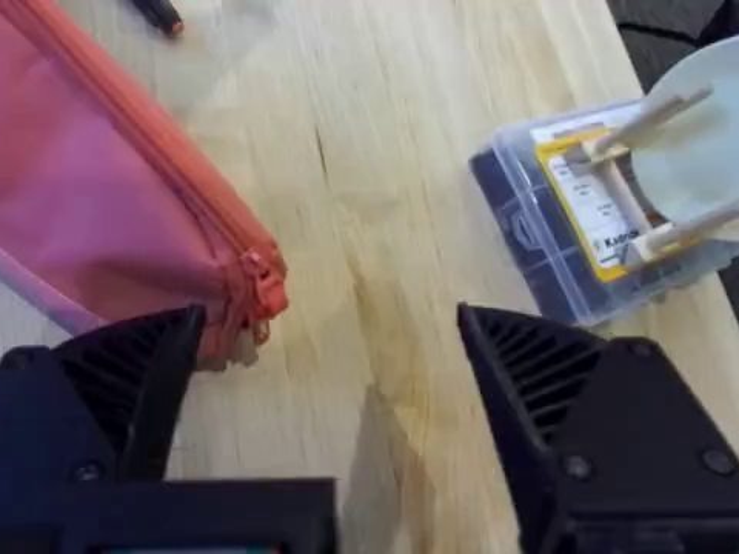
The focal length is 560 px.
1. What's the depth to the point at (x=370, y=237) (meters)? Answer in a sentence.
The camera is separated from the point at (x=370, y=237) by 0.329 meters.
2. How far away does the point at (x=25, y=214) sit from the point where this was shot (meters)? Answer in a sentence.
The point at (x=25, y=214) appears at a camera distance of 0.218 meters.
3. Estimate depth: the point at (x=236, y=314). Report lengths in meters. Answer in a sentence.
The camera sees the point at (x=236, y=314) at a depth of 0.224 meters.
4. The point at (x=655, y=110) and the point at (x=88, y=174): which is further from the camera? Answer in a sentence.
In this photo, of the point at (x=655, y=110) and the point at (x=88, y=174), the more distant one is the point at (x=655, y=110).
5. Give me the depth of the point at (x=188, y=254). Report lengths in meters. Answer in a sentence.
The estimated depth of the point at (x=188, y=254) from the camera is 0.211 meters.
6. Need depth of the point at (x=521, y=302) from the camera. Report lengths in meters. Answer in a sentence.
The range from the camera to the point at (x=521, y=302) is 0.363 meters.
